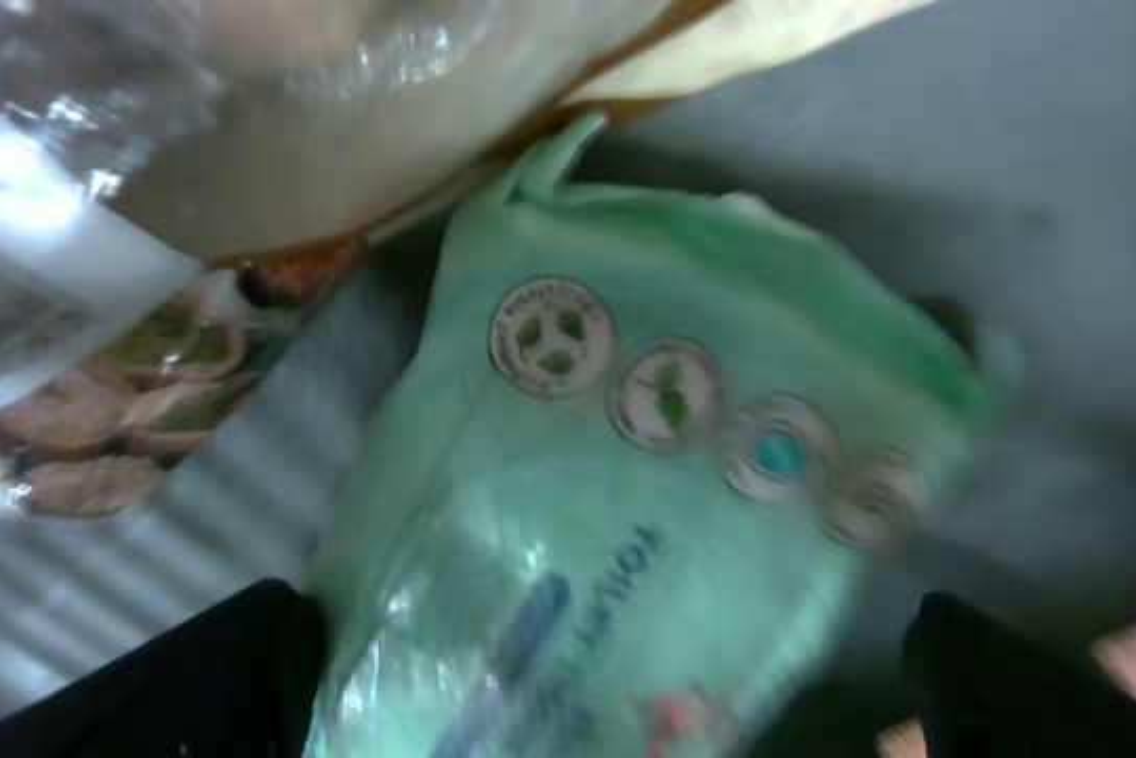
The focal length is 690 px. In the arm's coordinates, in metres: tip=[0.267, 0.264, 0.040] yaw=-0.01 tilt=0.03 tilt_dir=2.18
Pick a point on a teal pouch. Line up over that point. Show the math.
Teal pouch: at (680, 417)
Spot straight below the gripper: (600, 623)
Offset right in the image ≈ 0.009 m
Offset up in the image ≈ 0.033 m
Image right, in the arm's axes = (cos(yaw), sin(yaw)) = (cos(-0.01), sin(-0.01)) = (1.000, -0.010)
Image up, in the arm's axes = (-sin(yaw), cos(yaw)) = (0.010, 1.000)
Move = offset right * image right + offset up * image up = 0.009 * (1.000, -0.010) + 0.033 * (0.010, 1.000) = (0.009, 0.033) m
Target = tip + move = (0.267, 0.264) + (0.009, 0.033) = (0.276, 0.297) m
Length of the move = sqrt(0.009^2 + 0.033^2) = 0.034 m
Lined up already (within 0.02 m)? 0.034 >= 0.02, so no
